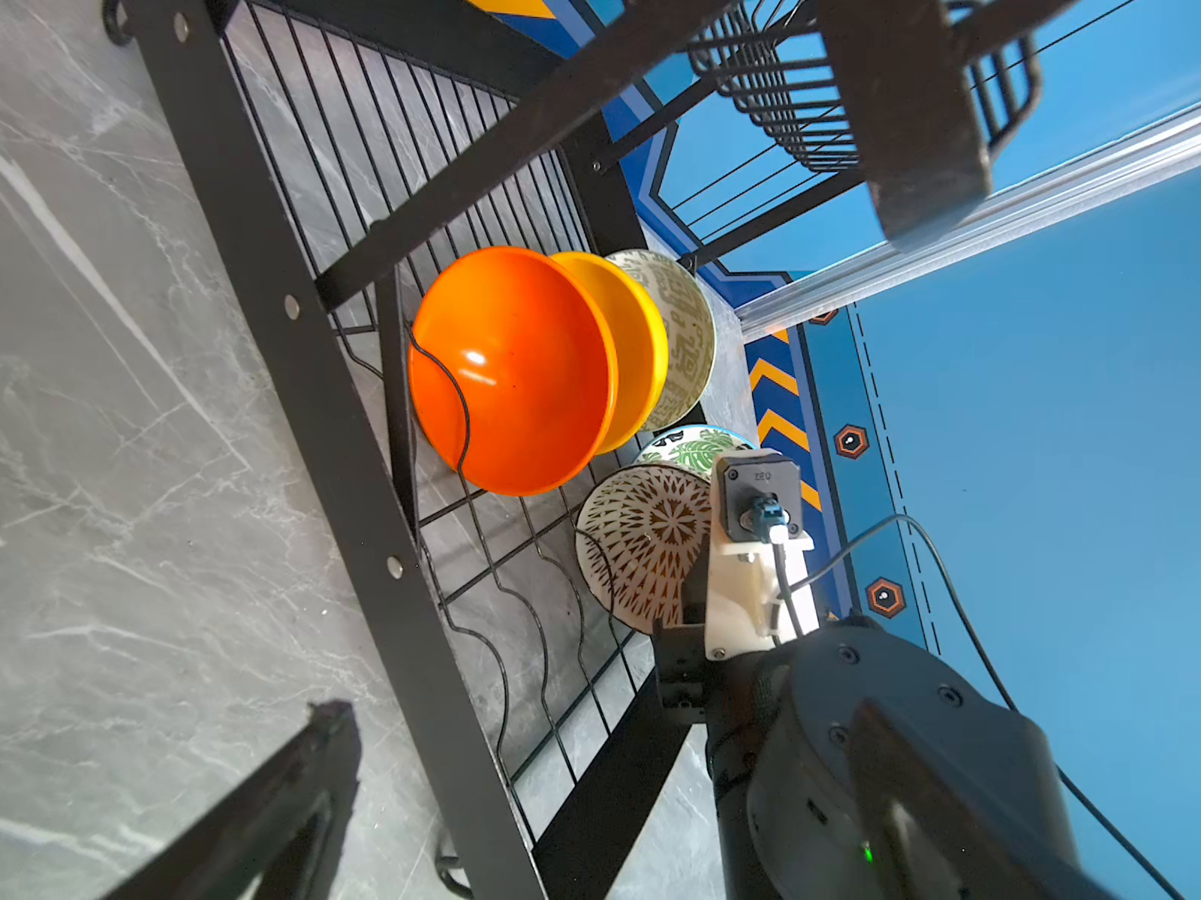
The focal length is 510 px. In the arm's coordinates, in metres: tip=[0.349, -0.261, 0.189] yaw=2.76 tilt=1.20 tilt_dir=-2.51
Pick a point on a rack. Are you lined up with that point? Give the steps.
Rack: at (342, 436)
Where the gripper would land if lowered vertically: (239, 713)
Gap right in the picture ≈ -0.012 m (measured in the arm's xy plane; from this camera angle, the point appears right of the landing spot)
Gap up in the picture ≈ 0.086 m
Picture right, in the arm's axes = (cos(yaw), sin(yaw)) = (cos(2.76), sin(2.76)) = (-0.928, 0.372)
Picture up, in the arm's axes = (-sin(yaw), cos(yaw)) = (-0.372, -0.928)
Move = gap right * picture right + gap up * picture up = -0.012 * (-0.928, 0.372) + 0.086 * (-0.372, -0.928) = (-0.021, -0.084) m
Goal = tip + move = (0.349, -0.261) + (-0.021, -0.084) = (0.328, -0.345) m
Length of the move = sqrt((-0.021)^2 + (-0.084)^2) = 0.087 m
Lined up (within 0.02 m)? 0.087 >= 0.02, so no
